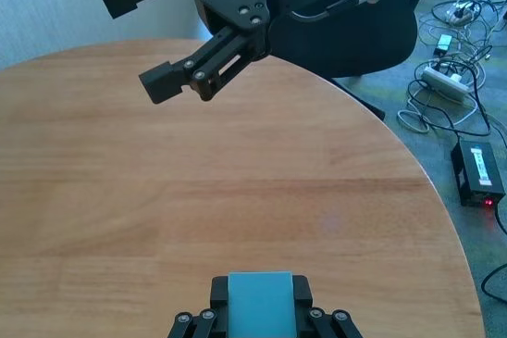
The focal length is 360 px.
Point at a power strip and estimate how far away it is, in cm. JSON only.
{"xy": [439, 81], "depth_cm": 144.3}
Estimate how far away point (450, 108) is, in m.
1.444
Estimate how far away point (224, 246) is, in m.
0.292
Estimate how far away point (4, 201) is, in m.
0.327
